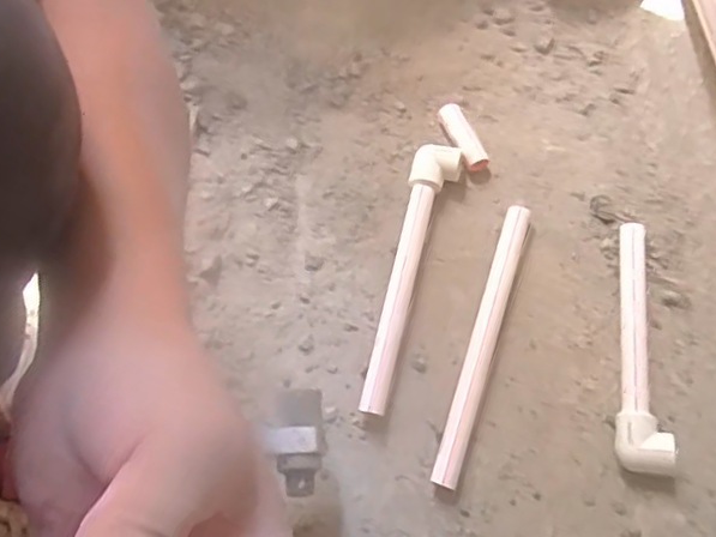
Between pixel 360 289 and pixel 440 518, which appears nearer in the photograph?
pixel 440 518

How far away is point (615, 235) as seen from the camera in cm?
63.3

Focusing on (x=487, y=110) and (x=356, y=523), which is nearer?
(x=356, y=523)

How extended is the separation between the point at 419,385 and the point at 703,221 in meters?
0.276

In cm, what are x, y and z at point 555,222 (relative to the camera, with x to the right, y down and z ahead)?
(17.4, -4.1, 64.3)

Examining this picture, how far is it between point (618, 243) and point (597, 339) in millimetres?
89

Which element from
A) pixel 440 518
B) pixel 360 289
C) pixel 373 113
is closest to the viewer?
pixel 440 518

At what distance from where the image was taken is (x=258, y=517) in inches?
8.20

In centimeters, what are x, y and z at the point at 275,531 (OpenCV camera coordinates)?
(-2.4, 7.6, 21.0)

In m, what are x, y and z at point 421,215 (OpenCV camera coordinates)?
(0.056, -0.047, 0.643)

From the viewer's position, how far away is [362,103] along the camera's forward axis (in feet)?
2.302

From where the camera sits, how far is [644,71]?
671 mm

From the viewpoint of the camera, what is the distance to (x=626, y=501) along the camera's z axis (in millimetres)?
559

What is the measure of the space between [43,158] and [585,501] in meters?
0.481

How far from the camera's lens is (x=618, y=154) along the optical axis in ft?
2.166

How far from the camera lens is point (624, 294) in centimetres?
59.3

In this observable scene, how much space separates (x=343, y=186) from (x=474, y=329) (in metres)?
0.176

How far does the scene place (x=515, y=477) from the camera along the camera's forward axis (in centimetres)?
57.2

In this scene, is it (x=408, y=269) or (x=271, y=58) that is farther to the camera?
(x=271, y=58)

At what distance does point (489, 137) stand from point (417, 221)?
0.373 feet

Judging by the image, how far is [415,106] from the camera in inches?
27.43

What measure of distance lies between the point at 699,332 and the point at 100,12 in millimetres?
505

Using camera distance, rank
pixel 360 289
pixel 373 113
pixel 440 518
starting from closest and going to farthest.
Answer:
pixel 440 518
pixel 360 289
pixel 373 113
